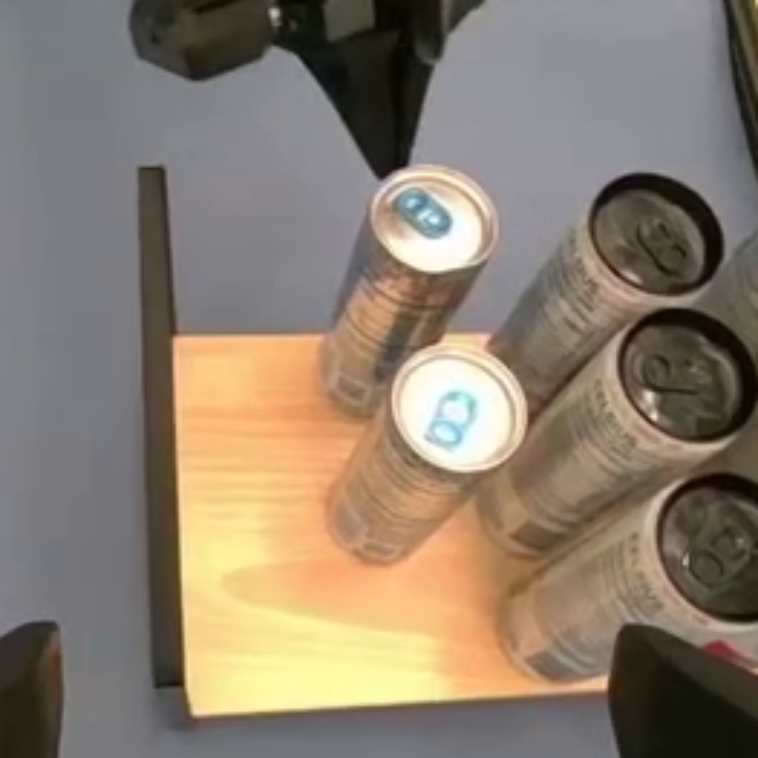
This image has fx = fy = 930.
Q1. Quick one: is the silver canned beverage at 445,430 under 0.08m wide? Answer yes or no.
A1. Yes

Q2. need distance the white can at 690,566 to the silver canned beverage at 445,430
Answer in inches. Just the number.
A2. 3.9

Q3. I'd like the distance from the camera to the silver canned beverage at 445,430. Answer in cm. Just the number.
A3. 35.4

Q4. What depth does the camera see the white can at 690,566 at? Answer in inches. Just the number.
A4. 13.1

